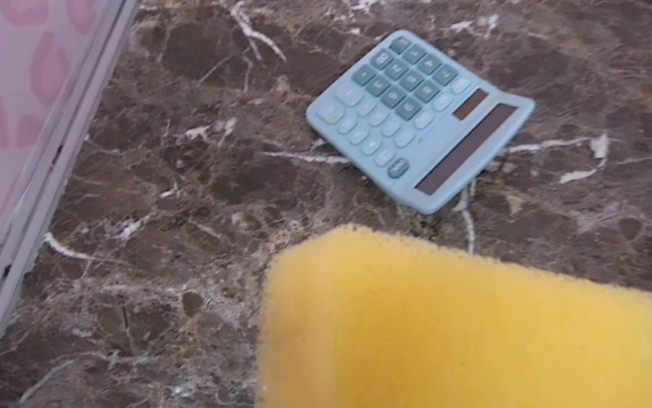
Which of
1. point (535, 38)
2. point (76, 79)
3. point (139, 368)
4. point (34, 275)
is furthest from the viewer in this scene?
point (76, 79)

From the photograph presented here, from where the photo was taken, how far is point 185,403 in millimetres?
351

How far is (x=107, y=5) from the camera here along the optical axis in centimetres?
53.9

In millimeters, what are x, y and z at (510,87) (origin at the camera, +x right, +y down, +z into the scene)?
(157, -92, 422)

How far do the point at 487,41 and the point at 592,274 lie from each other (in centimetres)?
20.8

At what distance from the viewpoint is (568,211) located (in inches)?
14.80

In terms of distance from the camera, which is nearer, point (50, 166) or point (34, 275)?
point (34, 275)

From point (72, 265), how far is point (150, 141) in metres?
0.109

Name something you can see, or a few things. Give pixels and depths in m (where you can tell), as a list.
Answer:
- yellow sponge (477,403)
- calculator (420,118): 0.390 m

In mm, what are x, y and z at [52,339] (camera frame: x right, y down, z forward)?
(-196, 91, 377)

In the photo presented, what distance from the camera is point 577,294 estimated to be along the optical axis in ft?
0.379

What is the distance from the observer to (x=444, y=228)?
38.0 cm

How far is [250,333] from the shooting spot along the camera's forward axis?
1.194ft

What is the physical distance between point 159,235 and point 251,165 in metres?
0.087

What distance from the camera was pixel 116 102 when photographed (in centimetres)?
45.2

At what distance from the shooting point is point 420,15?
0.461 m

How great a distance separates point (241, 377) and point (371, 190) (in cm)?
16.1

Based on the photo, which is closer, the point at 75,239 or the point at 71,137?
the point at 75,239
